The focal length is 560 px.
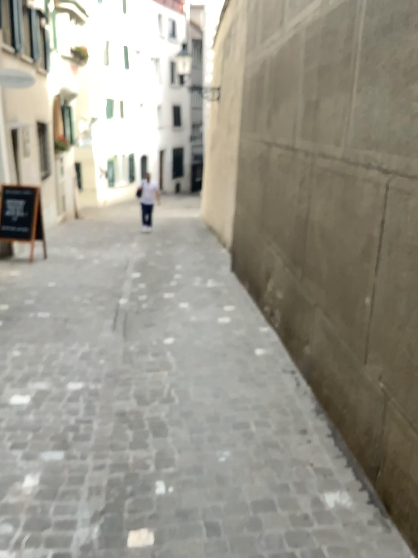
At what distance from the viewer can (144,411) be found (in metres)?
3.34

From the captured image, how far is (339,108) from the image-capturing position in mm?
3100

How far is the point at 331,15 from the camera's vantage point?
336 cm

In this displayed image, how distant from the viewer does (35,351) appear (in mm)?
4321

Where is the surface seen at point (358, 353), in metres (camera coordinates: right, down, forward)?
(0.73, 0.37, 2.74)

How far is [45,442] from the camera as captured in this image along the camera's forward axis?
2947 millimetres

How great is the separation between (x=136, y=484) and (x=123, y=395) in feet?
3.41

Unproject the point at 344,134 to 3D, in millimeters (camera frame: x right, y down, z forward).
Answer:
(726, -767, 2998)

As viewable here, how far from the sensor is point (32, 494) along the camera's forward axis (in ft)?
8.16

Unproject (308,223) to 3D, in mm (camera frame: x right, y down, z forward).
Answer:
(670, -372, 3779)

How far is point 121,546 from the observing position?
2153mm

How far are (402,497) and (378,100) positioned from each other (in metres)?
1.67

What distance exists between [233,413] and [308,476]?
2.49ft

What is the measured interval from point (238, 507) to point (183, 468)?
1.35ft

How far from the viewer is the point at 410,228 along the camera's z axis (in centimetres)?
214

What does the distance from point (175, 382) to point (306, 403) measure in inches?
35.3

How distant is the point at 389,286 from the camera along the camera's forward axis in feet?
7.64

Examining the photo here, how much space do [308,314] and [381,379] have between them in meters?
1.32
